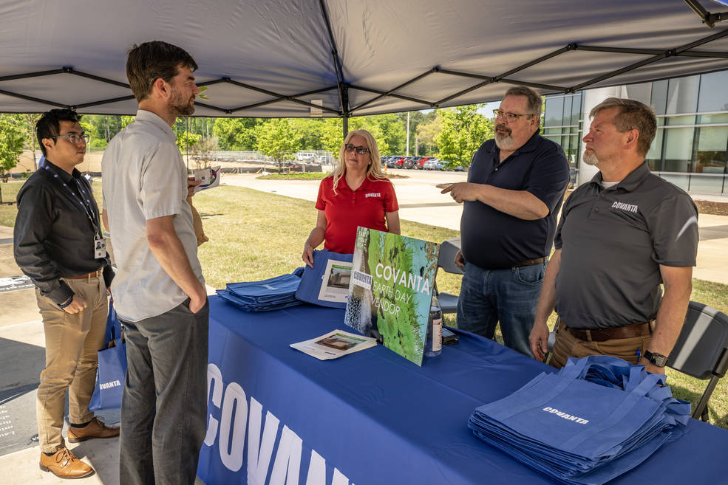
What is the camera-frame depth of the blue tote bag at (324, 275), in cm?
236.7
